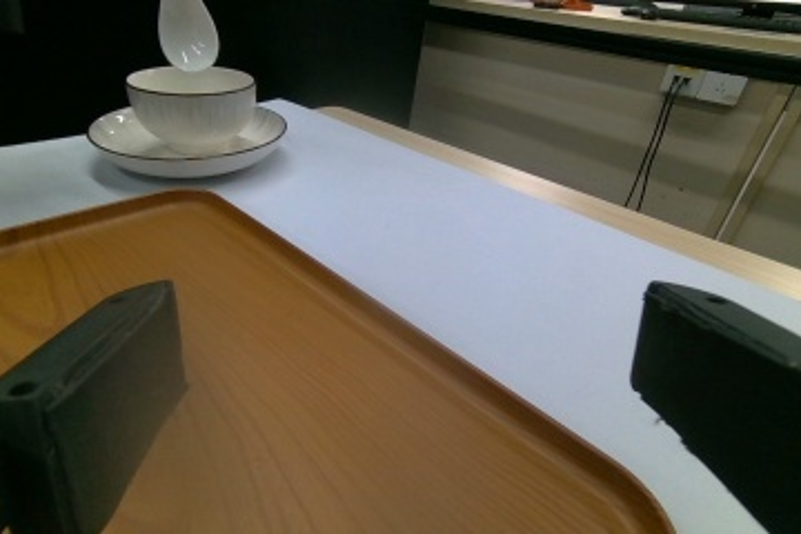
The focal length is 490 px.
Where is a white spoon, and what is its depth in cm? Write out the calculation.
Location: (188, 32)
Edge pixels: (159, 36), (216, 36)
Apparent span = 216 − 159 = 57 px
Real span ≈ 5.2 cm
Depth = focal length × real span / apparent span = 490 × 5.2 / 57 = 44.7 cm
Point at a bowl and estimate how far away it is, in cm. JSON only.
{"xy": [190, 105], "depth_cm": 40.0}
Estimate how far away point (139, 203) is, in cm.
36.3
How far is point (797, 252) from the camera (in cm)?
114.8
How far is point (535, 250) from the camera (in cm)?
35.8
